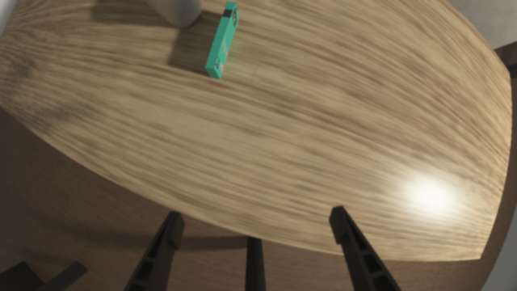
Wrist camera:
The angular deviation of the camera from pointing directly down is 2 degrees.
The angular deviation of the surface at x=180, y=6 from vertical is 7 degrees.
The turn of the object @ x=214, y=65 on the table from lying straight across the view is 77 degrees.
